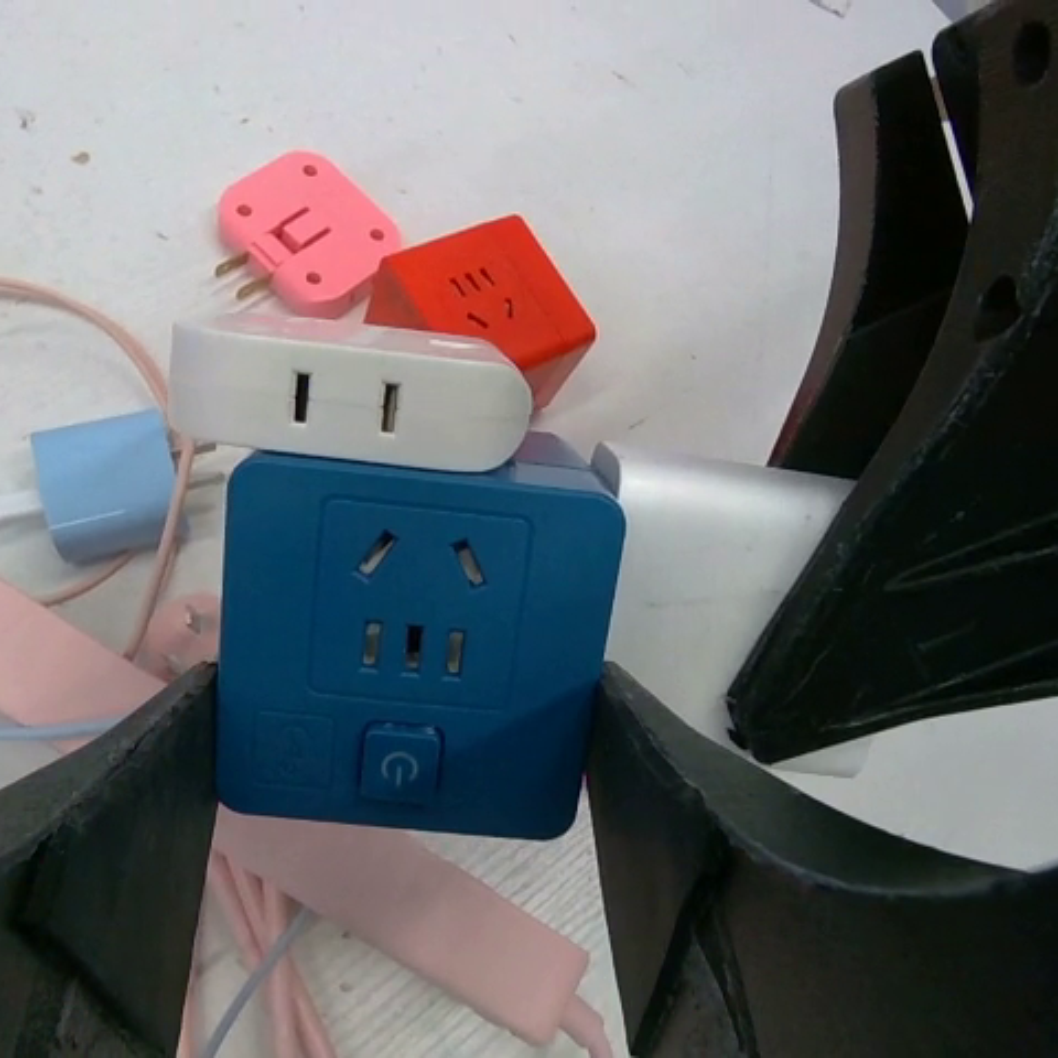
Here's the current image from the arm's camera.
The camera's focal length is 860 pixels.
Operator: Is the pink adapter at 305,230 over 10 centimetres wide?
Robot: Nope.
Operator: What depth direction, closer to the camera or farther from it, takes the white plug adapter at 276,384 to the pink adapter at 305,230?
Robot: Farther.
